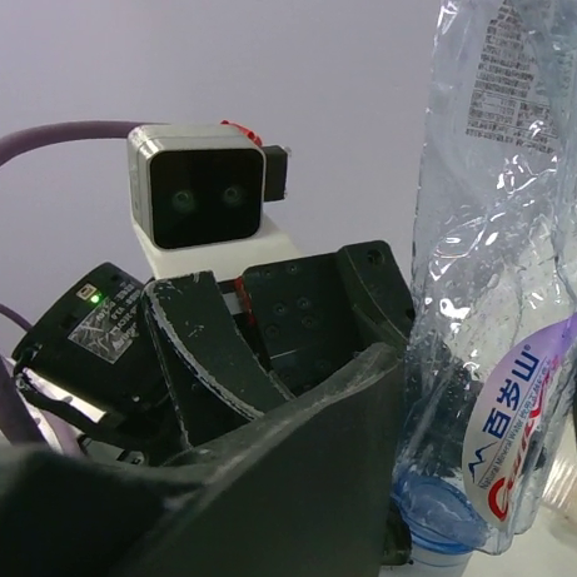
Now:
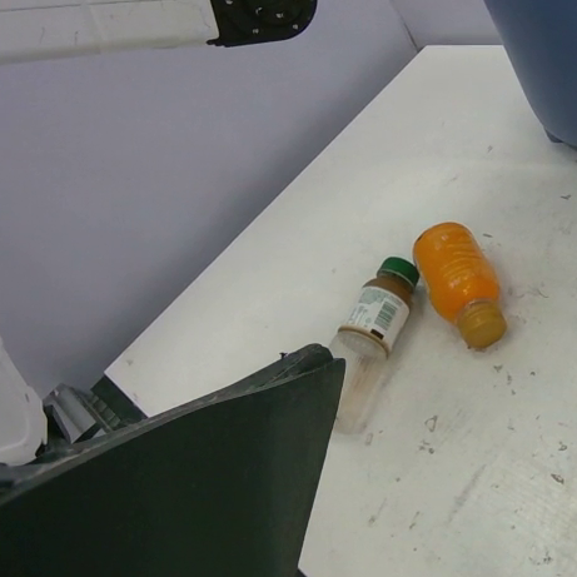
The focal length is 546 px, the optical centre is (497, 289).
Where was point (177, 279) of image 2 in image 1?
hidden
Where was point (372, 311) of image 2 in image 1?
out of view
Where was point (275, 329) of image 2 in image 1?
hidden
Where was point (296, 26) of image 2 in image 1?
moved
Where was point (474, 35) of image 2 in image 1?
out of view
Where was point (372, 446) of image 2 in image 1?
out of view
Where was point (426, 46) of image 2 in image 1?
out of view
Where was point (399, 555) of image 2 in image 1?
out of view
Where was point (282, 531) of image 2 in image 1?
on the gripper
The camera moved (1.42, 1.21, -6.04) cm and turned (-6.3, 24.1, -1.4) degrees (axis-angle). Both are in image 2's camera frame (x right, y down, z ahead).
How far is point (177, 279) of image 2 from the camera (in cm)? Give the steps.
In image 1: hidden, so can't triangulate
Depth by eye ≈ 75.9 cm
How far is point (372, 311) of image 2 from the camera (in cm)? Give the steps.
In image 1: out of view, so can't triangulate
Depth by eye ≈ 49.7 cm
